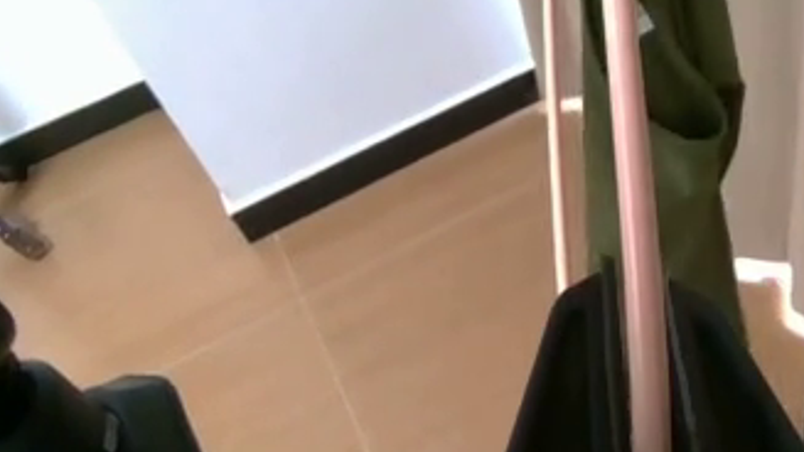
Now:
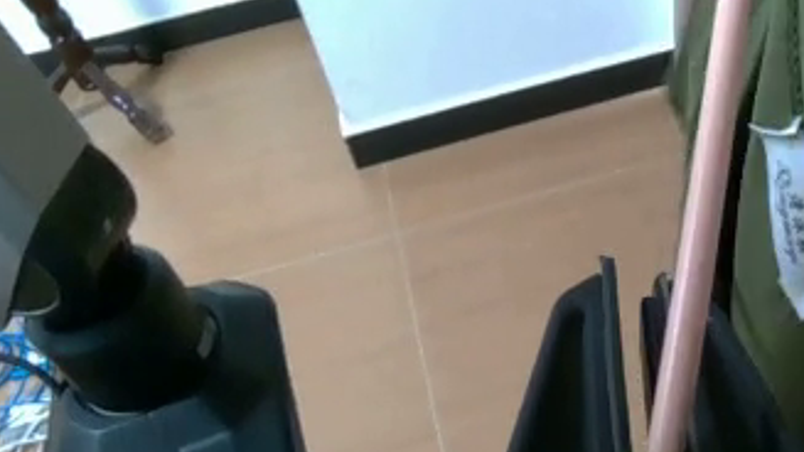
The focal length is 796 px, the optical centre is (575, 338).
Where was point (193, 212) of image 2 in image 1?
[88, 320]
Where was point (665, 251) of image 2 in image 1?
[564, 261]
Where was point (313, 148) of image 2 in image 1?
[200, 232]
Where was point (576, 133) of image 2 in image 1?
[457, 166]
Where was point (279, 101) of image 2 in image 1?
[156, 193]
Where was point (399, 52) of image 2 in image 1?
[266, 122]
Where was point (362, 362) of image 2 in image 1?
[292, 431]
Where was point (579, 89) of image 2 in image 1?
[451, 123]
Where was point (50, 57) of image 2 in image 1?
out of view
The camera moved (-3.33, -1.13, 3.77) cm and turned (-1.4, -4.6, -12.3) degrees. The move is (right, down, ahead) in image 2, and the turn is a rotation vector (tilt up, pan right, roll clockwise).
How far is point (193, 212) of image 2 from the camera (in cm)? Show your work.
Match in image 1: (88, 320)
Lens distortion: small
Without the rotation = (88, 320) rotated by (1.4, 4.6, 12.3) degrees = (187, 209)
Parallax in x = 187 - 193 = -6 px, too small to triangulate
Estimated depth ≈ 197.7 cm
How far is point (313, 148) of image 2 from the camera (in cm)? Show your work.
Match in image 1: (200, 232)
Lens distortion: small
Without the rotation = (200, 232) rotated by (1.4, 4.6, 12.3) degrees = (305, 147)
Parallax in x = 305 - 313 = -8 px, too small to triangulate
Estimated depth ≈ 207.3 cm
